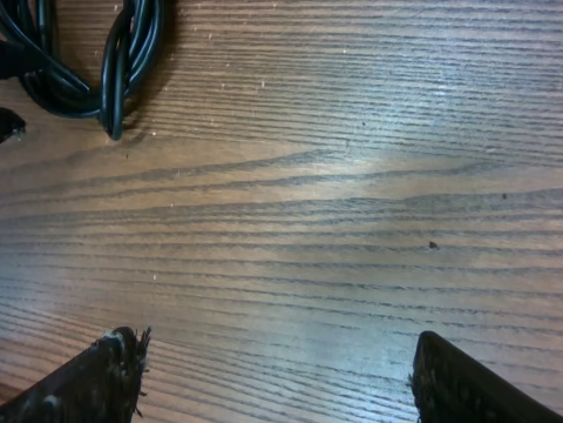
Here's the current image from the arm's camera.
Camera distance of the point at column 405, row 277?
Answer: 18.3 cm.
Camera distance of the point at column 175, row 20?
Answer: 20.1 cm.
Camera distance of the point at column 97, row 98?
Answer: 21.1 cm.
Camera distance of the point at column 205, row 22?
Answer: 19.6 cm.
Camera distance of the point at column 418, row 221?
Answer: 17.8 cm.
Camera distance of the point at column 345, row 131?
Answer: 18.3 cm.
